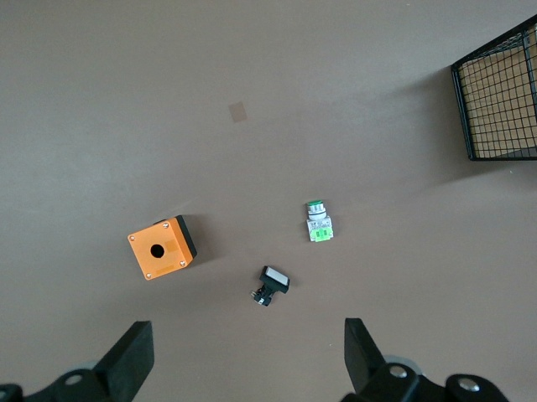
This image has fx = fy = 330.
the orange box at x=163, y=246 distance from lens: 49.6 cm.
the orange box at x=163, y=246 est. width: 8.7 cm.
